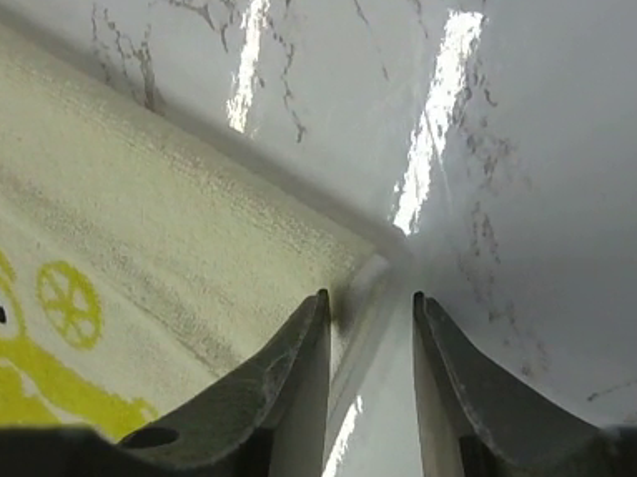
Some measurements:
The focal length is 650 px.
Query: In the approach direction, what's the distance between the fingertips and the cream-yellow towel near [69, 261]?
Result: 1.9 in
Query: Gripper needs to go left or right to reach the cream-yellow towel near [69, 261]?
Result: left
